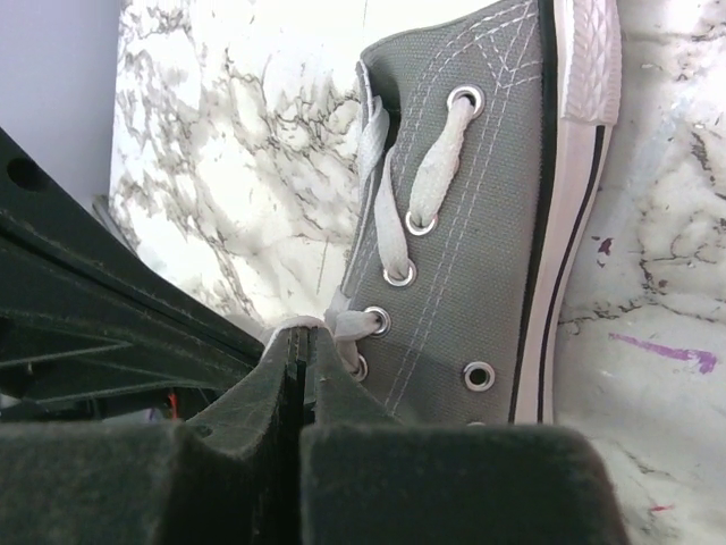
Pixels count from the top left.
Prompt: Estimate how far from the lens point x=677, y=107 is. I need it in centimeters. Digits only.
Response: 13.6

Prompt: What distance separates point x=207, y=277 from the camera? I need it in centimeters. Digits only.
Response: 36.6

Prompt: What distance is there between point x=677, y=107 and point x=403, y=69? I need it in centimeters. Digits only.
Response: 7.4

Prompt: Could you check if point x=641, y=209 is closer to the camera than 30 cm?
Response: Yes

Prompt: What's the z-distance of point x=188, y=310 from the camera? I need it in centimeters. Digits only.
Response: 12.8

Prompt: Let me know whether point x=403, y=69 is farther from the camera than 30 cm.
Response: No

